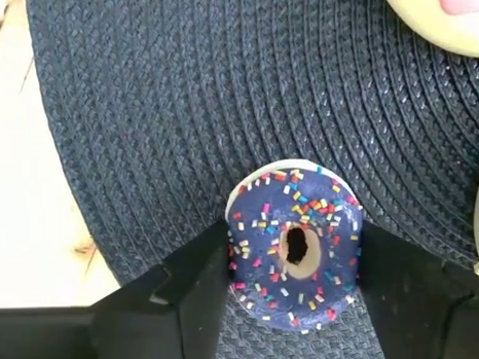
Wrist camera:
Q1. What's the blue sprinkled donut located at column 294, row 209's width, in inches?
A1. Approximately 1.4 in.

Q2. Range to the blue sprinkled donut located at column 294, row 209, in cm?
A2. Roughly 9.5 cm.

